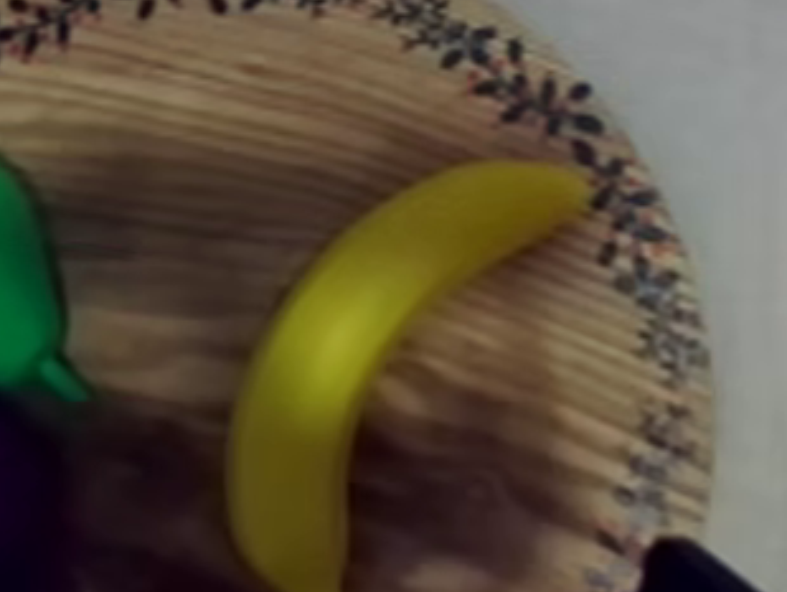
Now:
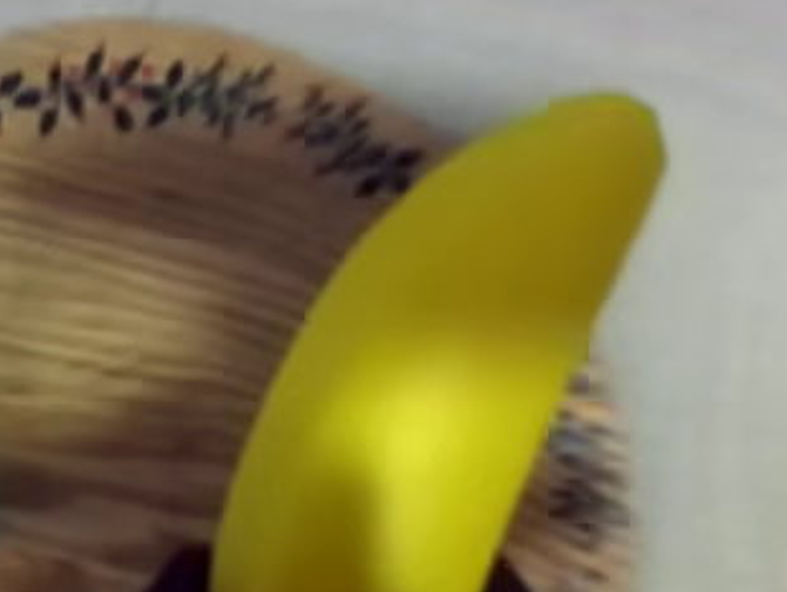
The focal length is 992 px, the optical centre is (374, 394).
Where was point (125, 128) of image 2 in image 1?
[220, 11]
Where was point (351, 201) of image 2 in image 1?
[436, 72]
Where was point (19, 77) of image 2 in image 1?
out of view
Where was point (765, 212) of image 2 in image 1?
out of view
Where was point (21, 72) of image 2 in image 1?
out of view
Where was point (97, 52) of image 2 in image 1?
out of view
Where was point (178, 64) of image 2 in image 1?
out of view
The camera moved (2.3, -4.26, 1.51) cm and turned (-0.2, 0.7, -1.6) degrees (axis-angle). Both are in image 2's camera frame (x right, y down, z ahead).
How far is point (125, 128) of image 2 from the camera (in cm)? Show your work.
Same point in image 1: (220, 11)
Lens distortion: too large to triangulate
Depth ~ 25.8 cm
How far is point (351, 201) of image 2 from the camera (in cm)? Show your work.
Same point in image 1: (436, 72)
Lens distortion: too large to triangulate
Depth ~ 26.0 cm
